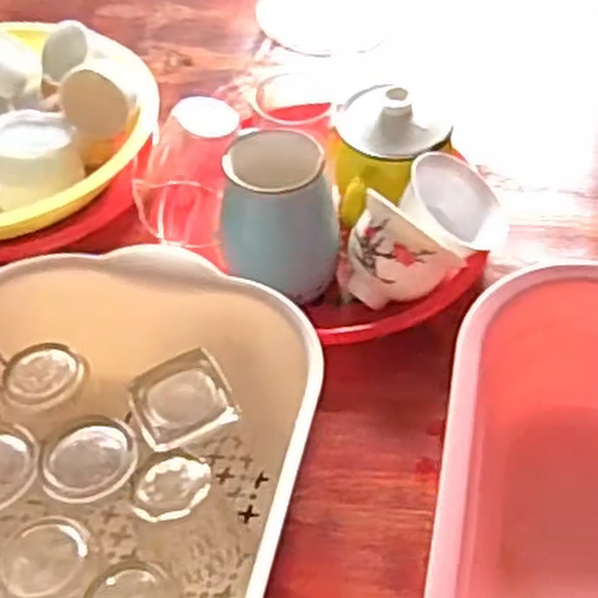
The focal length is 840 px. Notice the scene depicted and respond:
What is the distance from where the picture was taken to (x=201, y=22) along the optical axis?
87.1cm

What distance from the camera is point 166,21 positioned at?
873mm

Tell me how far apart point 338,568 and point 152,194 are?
12.15 inches

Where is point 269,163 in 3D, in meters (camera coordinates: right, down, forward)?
(-0.019, -0.090, 0.558)

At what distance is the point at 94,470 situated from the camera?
46.8cm

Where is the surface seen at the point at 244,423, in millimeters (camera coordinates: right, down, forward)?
(-33, 77, 533)

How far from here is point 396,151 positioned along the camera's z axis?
606mm

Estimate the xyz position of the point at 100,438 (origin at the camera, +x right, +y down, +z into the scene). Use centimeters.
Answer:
(-10.5, 7.4, 47.5)

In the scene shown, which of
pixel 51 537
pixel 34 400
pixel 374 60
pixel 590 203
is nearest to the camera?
pixel 51 537

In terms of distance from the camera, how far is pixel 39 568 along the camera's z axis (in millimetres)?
422

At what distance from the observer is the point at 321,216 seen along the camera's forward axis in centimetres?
57.8

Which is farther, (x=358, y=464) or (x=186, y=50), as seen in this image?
(x=186, y=50)

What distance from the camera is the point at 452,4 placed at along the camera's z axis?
88.7 cm

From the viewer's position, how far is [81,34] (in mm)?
695

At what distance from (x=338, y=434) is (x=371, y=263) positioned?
0.117 m

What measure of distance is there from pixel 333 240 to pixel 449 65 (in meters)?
0.308

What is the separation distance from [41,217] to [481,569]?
15.68 inches

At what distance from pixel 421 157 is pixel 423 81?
8.88 inches

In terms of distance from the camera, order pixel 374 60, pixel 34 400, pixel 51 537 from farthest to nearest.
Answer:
pixel 374 60 > pixel 34 400 > pixel 51 537

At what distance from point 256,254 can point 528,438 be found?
0.219 meters

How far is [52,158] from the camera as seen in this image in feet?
2.151

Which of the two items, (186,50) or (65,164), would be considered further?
(186,50)
